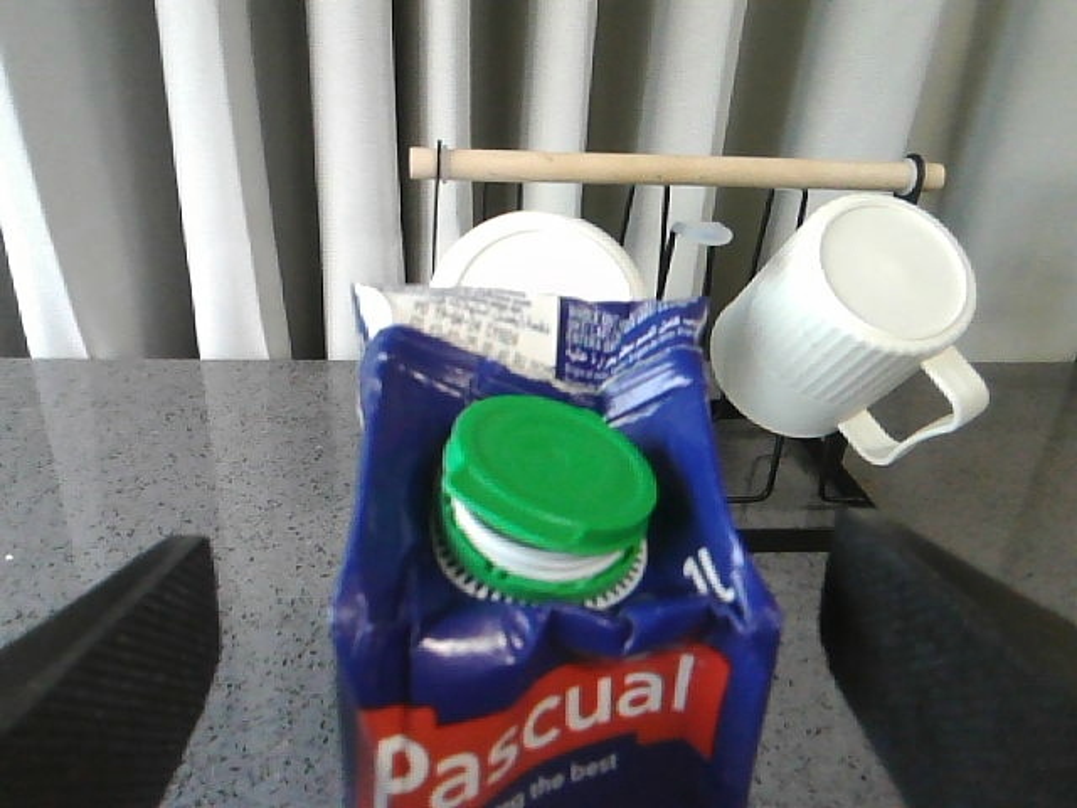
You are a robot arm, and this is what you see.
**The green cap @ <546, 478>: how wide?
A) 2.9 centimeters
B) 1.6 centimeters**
A) 2.9 centimeters

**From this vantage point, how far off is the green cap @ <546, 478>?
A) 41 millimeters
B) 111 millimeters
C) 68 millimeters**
B) 111 millimeters

